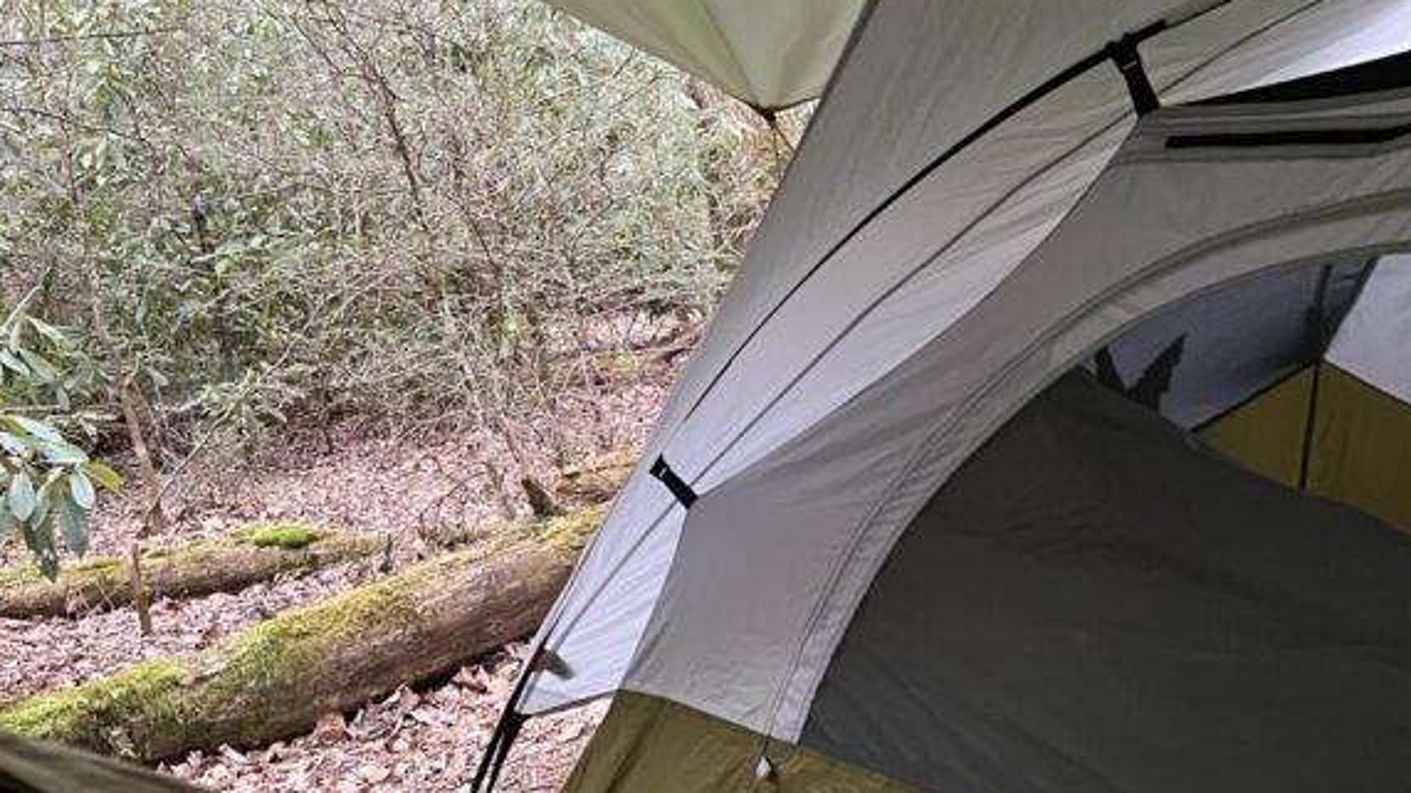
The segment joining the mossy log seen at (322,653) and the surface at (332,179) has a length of 2.32 meters.
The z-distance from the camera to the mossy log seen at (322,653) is 3.95 meters.
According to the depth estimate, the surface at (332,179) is 5.88 meters from the camera.
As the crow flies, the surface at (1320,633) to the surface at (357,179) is 4.04 meters.
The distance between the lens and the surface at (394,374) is 5.81 meters.
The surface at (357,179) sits 5.87 meters from the camera.
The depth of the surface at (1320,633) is 2.31 meters.
